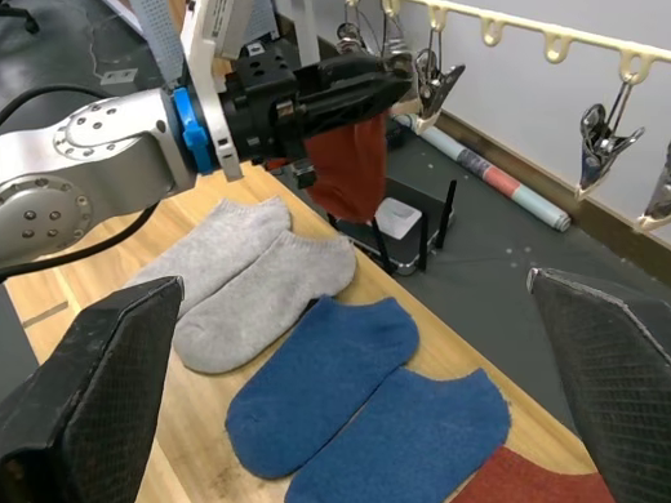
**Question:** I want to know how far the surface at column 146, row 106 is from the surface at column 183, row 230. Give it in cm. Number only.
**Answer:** 26.8

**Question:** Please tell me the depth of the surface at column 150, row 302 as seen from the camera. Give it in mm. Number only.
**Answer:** 88

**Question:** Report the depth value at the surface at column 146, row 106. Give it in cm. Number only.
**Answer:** 25.0

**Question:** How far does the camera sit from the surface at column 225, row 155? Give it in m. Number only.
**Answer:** 0.257

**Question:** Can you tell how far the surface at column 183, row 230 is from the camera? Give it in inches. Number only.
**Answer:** 19.9

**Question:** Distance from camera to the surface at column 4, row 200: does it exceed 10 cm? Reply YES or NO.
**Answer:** YES

